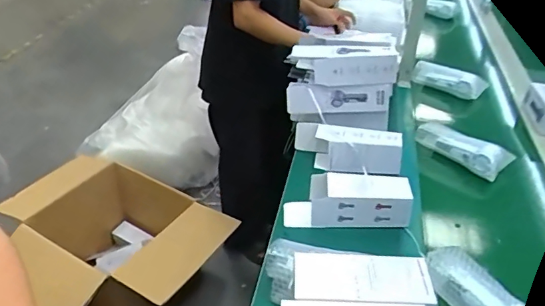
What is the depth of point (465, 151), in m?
1.108
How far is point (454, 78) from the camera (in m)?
1.411
